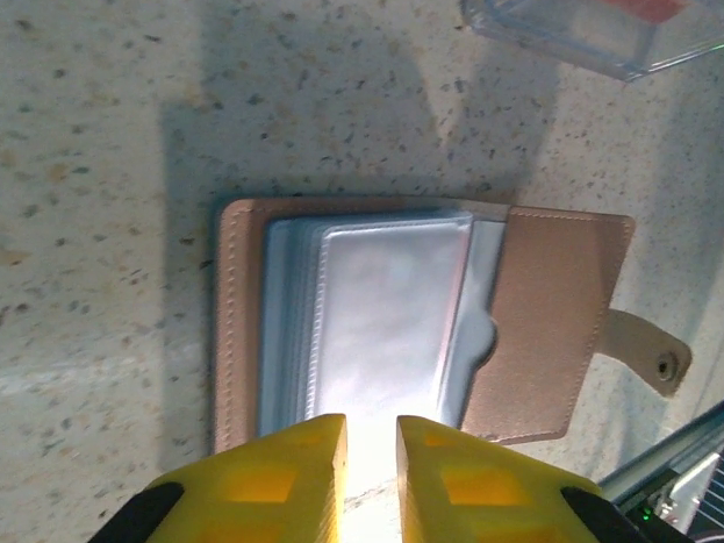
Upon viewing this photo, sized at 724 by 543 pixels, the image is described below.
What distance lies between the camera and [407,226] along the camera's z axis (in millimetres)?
128

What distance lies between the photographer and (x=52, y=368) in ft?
0.336

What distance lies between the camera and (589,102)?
183 mm

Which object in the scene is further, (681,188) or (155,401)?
(681,188)

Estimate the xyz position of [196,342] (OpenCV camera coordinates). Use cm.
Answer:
(-4.4, 1.9, 12.1)

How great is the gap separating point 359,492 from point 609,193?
176 mm

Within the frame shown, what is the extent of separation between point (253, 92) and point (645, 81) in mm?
184

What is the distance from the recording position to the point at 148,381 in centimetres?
11.6

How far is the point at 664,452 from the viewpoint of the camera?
44.4 centimetres

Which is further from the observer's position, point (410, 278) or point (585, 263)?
point (585, 263)

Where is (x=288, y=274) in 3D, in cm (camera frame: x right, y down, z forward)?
(-1.9, 0.1, 11.7)

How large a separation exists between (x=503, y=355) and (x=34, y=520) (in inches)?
6.10

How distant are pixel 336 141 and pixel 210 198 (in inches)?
1.47

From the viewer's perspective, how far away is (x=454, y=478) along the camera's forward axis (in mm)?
68

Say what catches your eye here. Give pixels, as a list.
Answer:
- clear container [563,34]

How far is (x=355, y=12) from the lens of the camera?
114 millimetres

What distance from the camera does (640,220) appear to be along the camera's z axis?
0.801 feet
